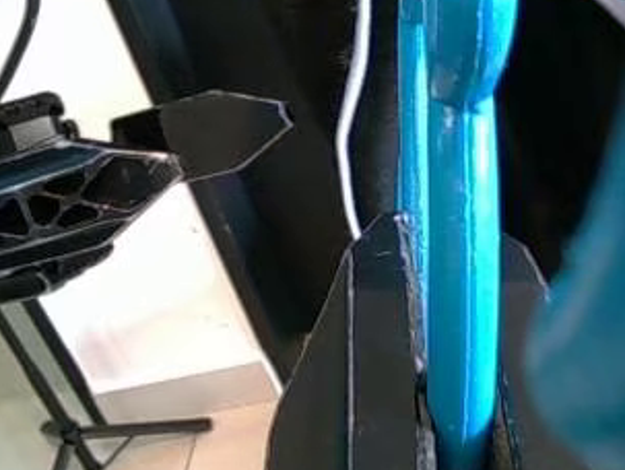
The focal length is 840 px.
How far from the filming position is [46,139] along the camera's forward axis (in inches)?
9.84

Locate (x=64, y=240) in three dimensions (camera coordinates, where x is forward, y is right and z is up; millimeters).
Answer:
(247, -71, -1)

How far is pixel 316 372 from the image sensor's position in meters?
0.08

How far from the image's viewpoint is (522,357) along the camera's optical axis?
0.242 ft

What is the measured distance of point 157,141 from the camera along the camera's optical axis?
26.3cm

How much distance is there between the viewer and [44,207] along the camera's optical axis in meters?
0.24

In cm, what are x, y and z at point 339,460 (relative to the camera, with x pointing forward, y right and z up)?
(7.1, 0.2, -1.8)

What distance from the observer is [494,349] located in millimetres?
70

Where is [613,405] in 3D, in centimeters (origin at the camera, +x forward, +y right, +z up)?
(6.3, 2.3, -1.3)

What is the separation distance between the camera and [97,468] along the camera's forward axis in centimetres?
135.0

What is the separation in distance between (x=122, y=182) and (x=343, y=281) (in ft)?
0.55

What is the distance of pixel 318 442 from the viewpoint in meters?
0.07

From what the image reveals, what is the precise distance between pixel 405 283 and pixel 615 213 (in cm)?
3.0

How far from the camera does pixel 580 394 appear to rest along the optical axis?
0.07 m
